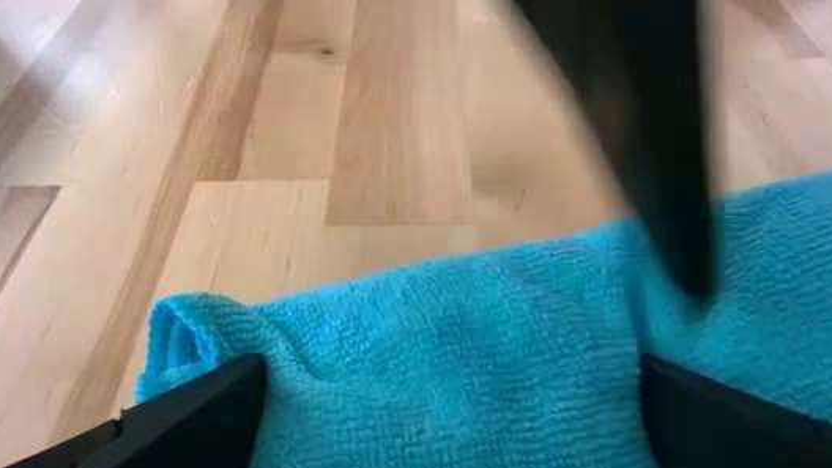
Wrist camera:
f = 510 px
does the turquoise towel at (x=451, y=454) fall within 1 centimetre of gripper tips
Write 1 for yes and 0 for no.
0
